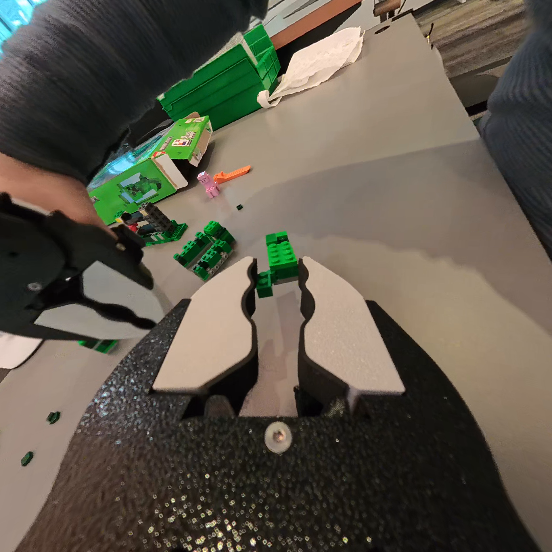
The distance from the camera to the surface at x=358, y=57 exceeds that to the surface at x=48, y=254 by 383 mm.
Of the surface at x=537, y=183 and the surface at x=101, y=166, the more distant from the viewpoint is the surface at x=101, y=166.
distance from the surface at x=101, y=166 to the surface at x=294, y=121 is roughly 382 mm
